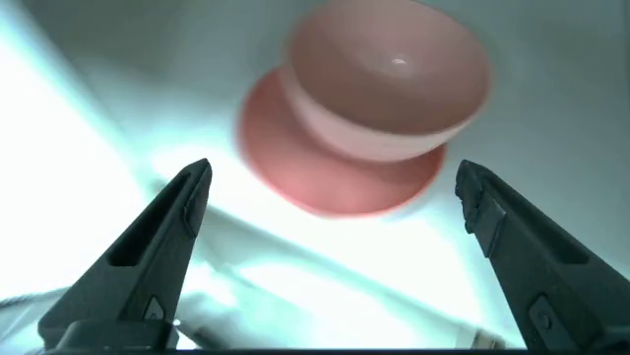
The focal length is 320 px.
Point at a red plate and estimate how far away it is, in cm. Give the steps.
Position in the image: (338, 186)
Edges: (242, 118), (416, 196)
Apparent size = sqrt((416 - 242)**2 + (196 - 118)**2) = 191 px
Actual size ~ 14.4 cm
Depth = focal length * actual size / apparent size = 320 * 14.4 / 191 = 24.1 cm
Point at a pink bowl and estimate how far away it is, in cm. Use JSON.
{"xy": [386, 72], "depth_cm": 25.4}
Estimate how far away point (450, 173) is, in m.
0.24
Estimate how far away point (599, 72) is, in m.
0.29
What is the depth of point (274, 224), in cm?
23.1
